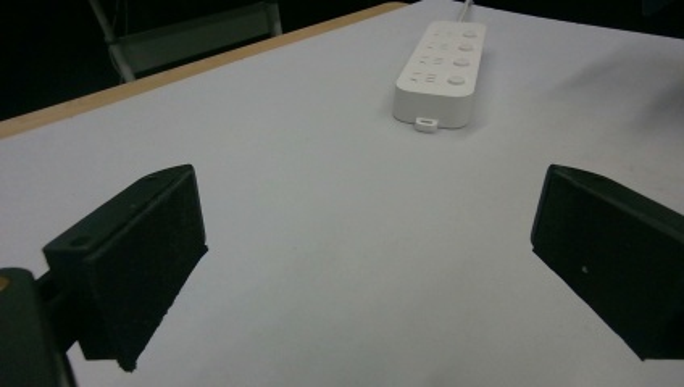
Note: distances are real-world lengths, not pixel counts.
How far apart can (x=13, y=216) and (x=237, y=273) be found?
187 millimetres

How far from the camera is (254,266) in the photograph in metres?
0.206

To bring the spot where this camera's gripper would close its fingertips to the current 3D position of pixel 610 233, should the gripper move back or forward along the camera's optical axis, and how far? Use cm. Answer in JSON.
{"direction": "back", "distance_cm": 4.0}

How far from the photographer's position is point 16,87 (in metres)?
1.285

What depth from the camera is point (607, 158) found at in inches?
10.49

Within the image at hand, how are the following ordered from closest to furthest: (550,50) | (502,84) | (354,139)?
(354,139) → (502,84) → (550,50)

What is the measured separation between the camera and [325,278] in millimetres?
198

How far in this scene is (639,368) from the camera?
0.152 meters

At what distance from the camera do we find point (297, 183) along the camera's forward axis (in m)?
0.264

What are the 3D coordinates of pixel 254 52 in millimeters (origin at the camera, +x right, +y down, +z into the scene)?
(-124, -200, 493)

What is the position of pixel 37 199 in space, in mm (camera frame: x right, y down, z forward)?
(-233, 4, 266)

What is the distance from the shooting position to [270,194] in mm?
255

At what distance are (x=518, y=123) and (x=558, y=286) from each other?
17.4 centimetres

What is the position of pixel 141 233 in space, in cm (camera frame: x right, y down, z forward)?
(-4.0, 0.8, 6.9)

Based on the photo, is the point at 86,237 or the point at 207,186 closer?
the point at 86,237

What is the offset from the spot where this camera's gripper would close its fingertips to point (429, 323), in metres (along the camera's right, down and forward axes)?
(0.034, 0.063, 0.062)

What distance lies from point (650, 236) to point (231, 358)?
165 millimetres

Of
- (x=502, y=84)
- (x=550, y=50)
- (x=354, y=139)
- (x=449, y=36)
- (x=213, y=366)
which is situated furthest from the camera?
(x=550, y=50)

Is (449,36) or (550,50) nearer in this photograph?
(449,36)

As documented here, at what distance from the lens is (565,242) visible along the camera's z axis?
0.082 metres

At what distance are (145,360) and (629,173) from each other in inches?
12.95

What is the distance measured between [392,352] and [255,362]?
65 mm

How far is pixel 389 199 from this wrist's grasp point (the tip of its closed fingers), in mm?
135

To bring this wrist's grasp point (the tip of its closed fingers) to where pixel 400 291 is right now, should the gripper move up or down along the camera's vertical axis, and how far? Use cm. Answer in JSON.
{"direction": "down", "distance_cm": 5.0}

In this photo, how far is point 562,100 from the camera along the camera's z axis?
340 millimetres

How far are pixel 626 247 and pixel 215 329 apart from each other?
0.566 ft

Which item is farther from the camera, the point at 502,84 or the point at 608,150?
the point at 502,84
